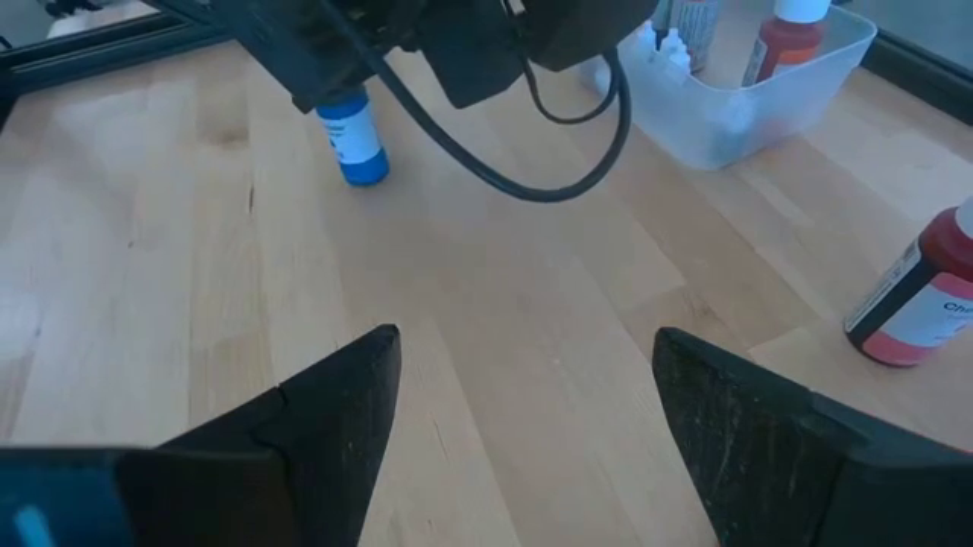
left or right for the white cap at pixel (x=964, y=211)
Right
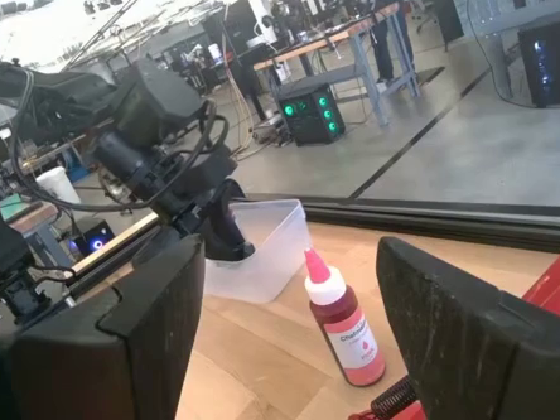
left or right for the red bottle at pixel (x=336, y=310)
Right
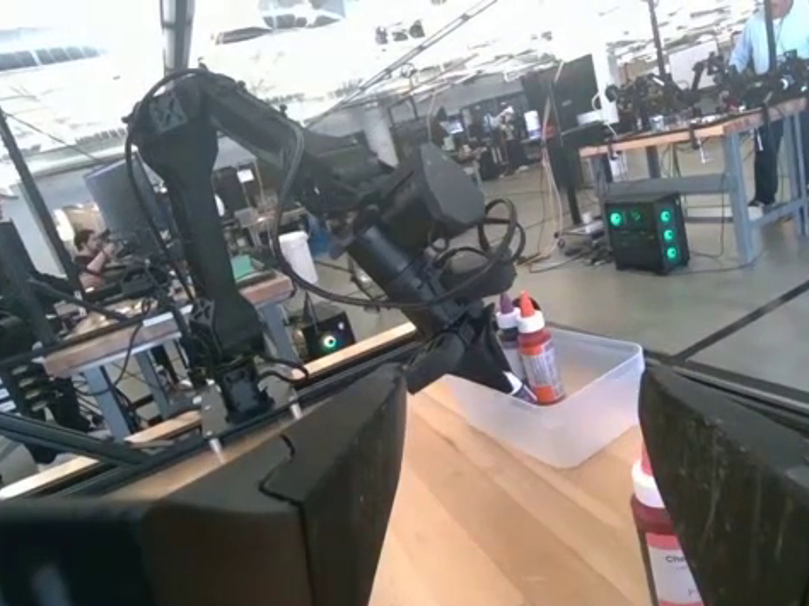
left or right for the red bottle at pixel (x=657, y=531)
Right
